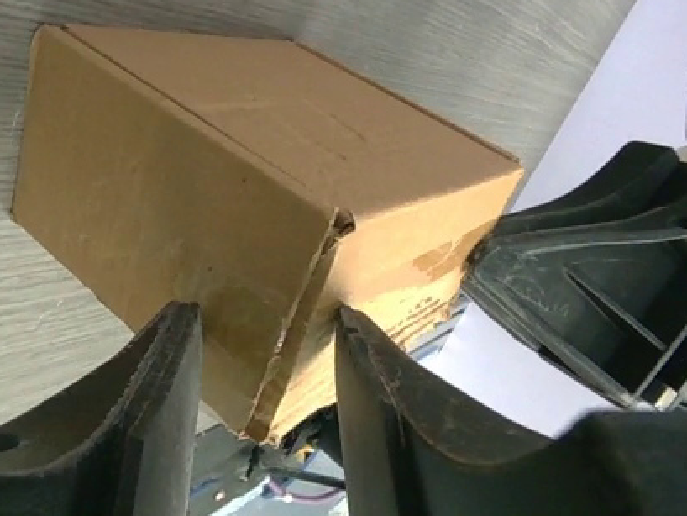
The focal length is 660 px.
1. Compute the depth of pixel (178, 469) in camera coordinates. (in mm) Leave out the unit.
117
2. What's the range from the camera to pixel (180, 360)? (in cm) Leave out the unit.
11.2
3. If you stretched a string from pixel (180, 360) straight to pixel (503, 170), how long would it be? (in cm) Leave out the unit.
12.1
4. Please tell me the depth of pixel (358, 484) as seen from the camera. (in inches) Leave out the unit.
4.4
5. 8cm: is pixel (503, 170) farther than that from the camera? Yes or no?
Yes
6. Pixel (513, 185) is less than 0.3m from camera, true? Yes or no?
Yes
